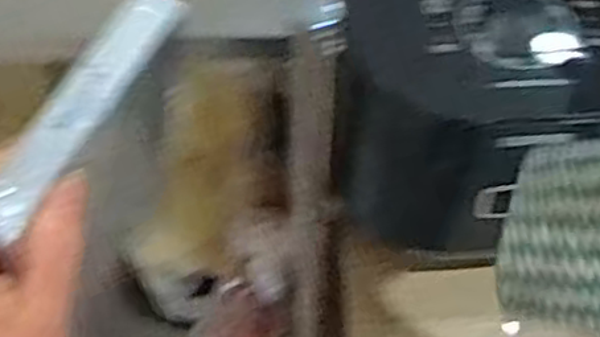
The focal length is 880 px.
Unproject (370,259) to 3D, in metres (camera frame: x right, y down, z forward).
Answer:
(0.063, 0.079, 0.786)

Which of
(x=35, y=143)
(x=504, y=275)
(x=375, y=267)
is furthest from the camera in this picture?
(x=375, y=267)

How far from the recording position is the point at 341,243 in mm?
795

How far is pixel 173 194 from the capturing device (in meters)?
0.972

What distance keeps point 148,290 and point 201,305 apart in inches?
2.35

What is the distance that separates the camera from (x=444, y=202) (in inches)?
28.86

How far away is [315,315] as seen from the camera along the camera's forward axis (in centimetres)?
88.4

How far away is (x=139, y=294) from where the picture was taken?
97.3 cm

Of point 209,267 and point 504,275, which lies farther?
point 209,267

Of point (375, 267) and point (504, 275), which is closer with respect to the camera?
point (504, 275)

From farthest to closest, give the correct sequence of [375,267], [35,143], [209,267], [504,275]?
[209,267]
[375,267]
[504,275]
[35,143]

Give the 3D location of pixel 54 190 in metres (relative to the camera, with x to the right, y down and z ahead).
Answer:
(-0.089, 0.008, 0.329)

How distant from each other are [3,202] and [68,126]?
3.8cm

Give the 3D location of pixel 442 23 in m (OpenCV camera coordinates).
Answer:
(0.099, -0.102, 0.605)

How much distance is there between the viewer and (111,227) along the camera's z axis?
0.960m

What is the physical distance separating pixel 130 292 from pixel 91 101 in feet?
2.148

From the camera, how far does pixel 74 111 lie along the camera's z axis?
34.3 centimetres

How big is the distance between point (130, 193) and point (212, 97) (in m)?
0.134

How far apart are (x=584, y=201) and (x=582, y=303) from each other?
55 mm

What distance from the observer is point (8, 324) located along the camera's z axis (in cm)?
32.8

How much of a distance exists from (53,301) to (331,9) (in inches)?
10.75

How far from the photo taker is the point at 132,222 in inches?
37.93
